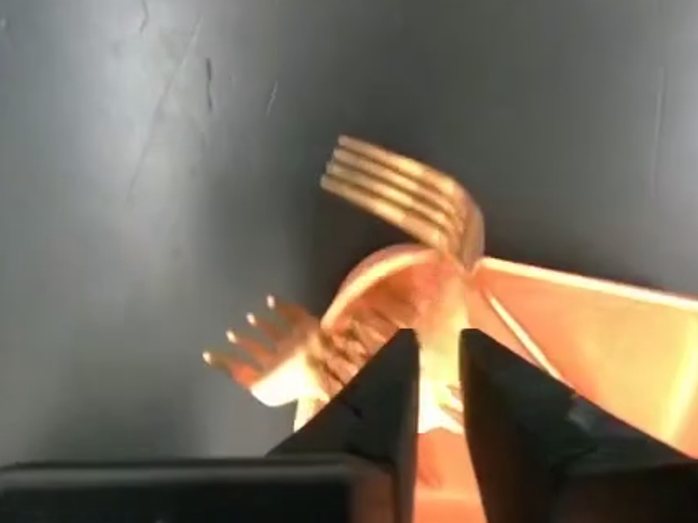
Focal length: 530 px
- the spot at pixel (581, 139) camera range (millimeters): 218
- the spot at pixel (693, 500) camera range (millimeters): 36
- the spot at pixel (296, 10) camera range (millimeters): 197
